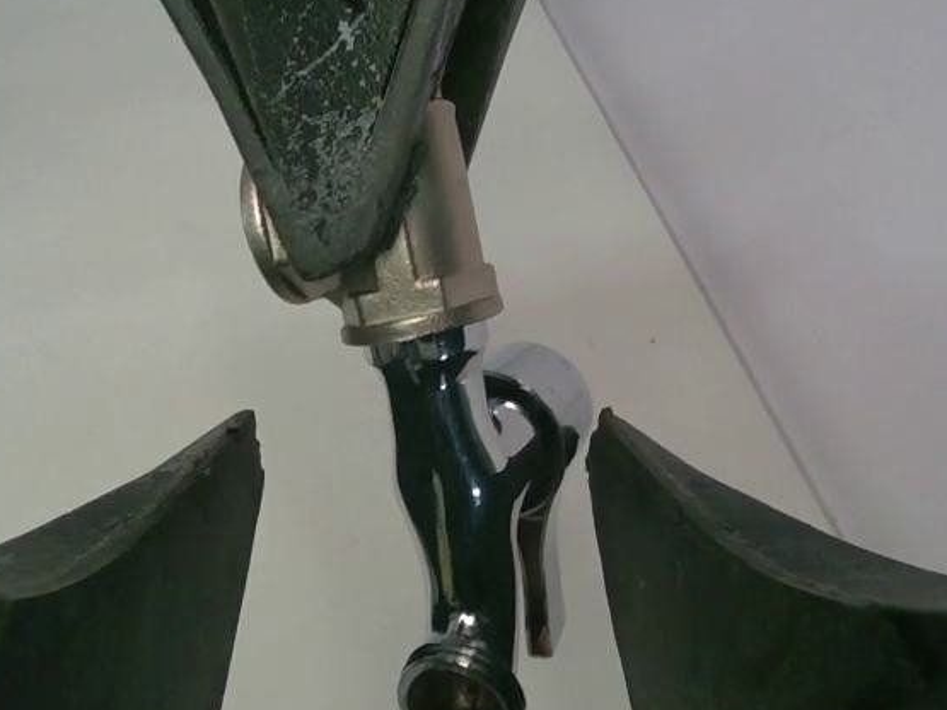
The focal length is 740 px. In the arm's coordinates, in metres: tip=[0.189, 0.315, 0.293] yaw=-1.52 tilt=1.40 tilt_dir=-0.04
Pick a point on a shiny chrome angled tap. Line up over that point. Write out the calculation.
Shiny chrome angled tap: pixel (490, 415)
Spot straight below the gripper: (426, 426)
Offset right in the image ≈ -0.010 m (measured parallel to the ground, though from here the point appears right of the landing spot)
Offset up in the image ≈ -0.015 m
Image right, in the arm's axes = (cos(yaw), sin(yaw)) = (cos(-1.52), sin(-1.52)) = (0.051, -0.999)
Image up, in the arm's axes = (-sin(yaw), cos(yaw)) = (0.999, 0.051)
Move = offset right × image right + offset up × image up = -0.010 × (0.051, -0.999) + (-0.015) × (0.999, 0.051) = (-0.015, 0.009) m
New position = tip + move = (0.189, 0.315) + (-0.015, 0.009) = (0.174, 0.324) m
Distance to move = √((-0.015)² + 0.009²) = 0.017 m
Lined up before the move (within 0.02 m)? 0.017 < 0.02, so yes
